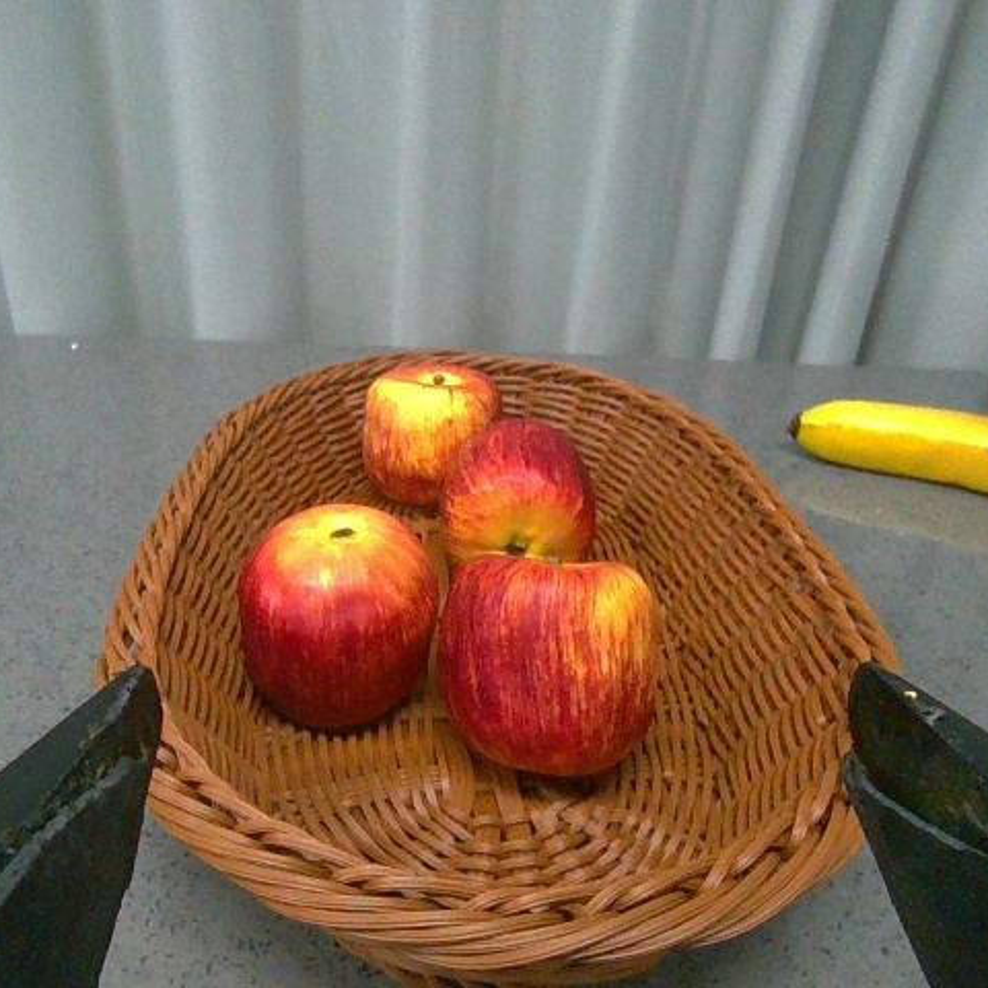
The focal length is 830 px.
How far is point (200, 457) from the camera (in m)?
0.345
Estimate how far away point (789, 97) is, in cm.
57.3
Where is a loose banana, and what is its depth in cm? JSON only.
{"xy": [943, 441], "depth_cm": 46.9}
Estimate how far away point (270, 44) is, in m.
0.585
